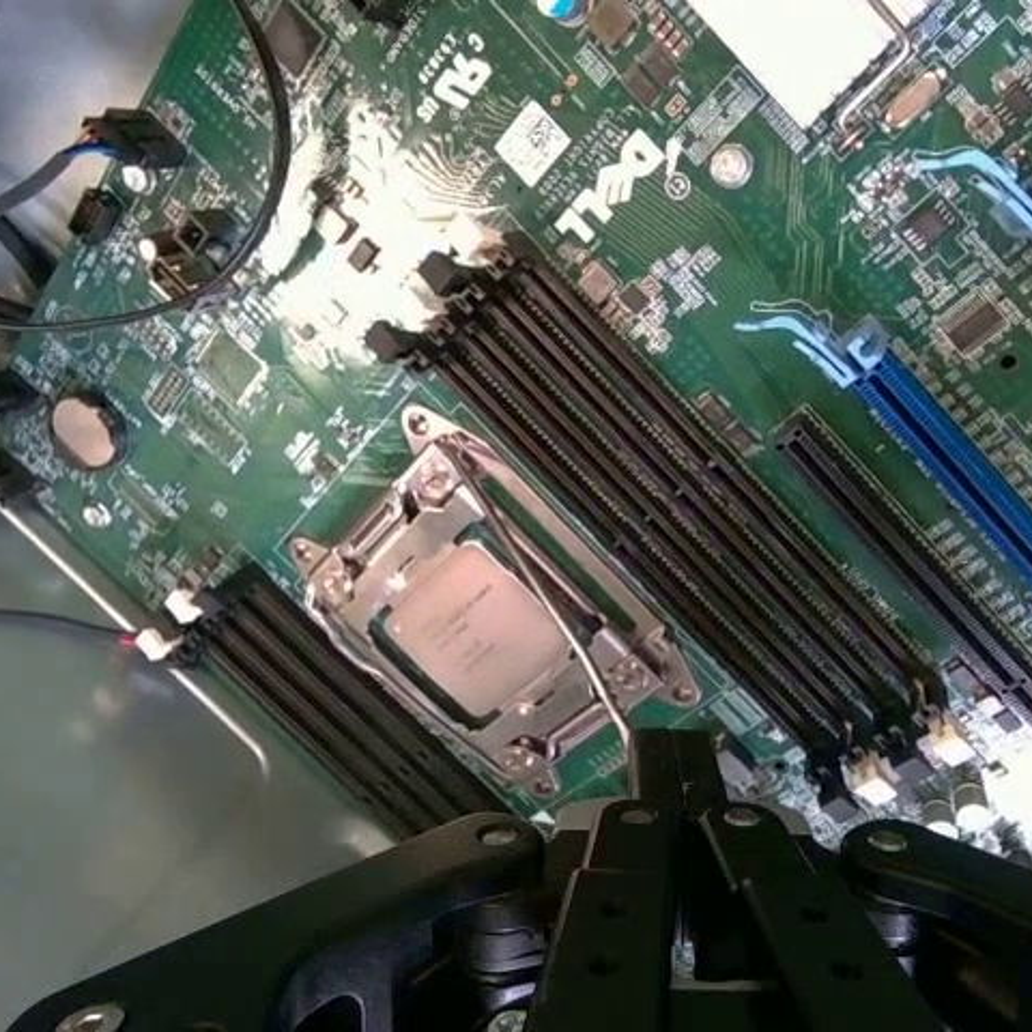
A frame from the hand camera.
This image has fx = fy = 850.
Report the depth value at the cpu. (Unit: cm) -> 22.0 centimetres or so.
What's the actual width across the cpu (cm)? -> About 4.0 centimetres.
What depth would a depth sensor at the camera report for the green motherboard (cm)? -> It's about 16.6 centimetres away.
